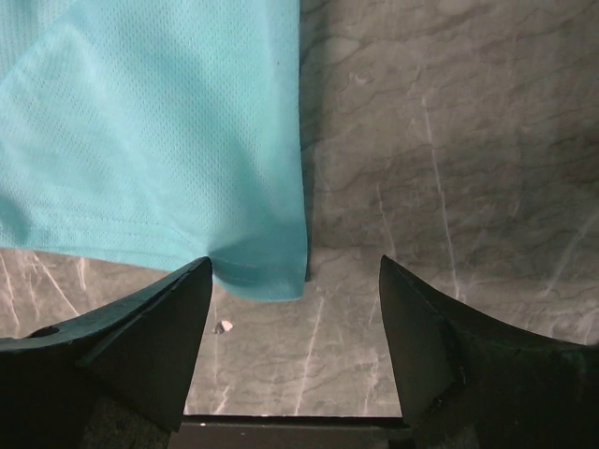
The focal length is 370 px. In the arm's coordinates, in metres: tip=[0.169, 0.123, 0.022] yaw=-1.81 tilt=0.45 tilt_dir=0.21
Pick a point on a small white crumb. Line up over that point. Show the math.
Small white crumb: pixel (222, 325)
Going straight down, the gripper lands at: (301, 250)
Error right in the image ≈ -0.044 m
Error up in the image ≈ -0.053 m
Image right, in the arm's axes = (cos(yaw), sin(yaw)) = (cos(-1.81), sin(-1.81)) = (-0.237, -0.972)
Image up, in the arm's axes = (-sin(yaw), cos(yaw)) = (0.972, -0.237)
Move = error right × image right + error up × image up = -0.044 × (-0.237, -0.972) + (-0.053) × (0.972, -0.237) = (-0.041, 0.055) m
Target = tip + move = (0.169, 0.123) + (-0.041, 0.055) = (0.128, 0.178) m
Distance to move = √((-0.041)² + 0.055²) = 0.069 m
Lined up before the move (within 0.02 m)? 0.069 ≥ 0.02, so no
